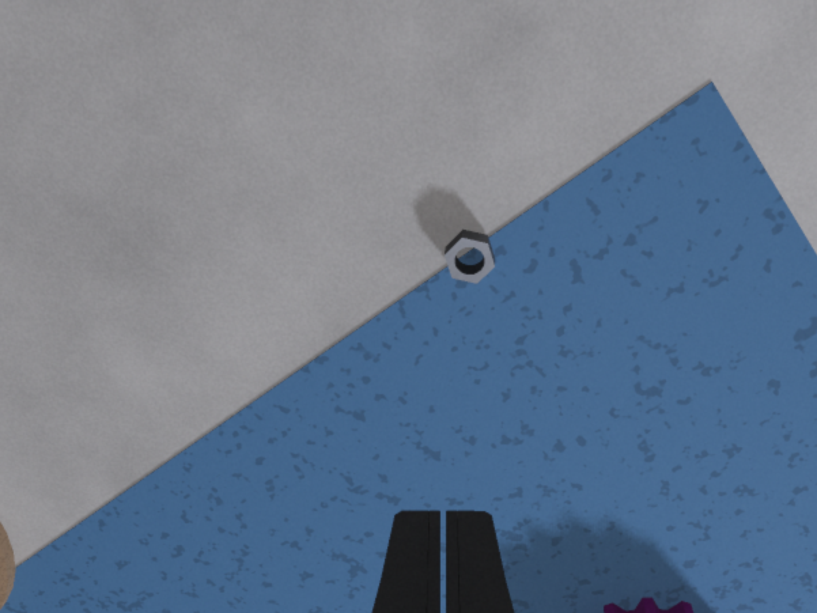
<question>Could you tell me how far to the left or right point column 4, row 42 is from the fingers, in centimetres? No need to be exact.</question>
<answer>Left by 9 cm</answer>
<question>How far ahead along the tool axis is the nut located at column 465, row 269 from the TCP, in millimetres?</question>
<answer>Around 60 mm</answer>
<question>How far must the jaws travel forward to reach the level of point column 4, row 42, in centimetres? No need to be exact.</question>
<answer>Around 7 cm</answer>
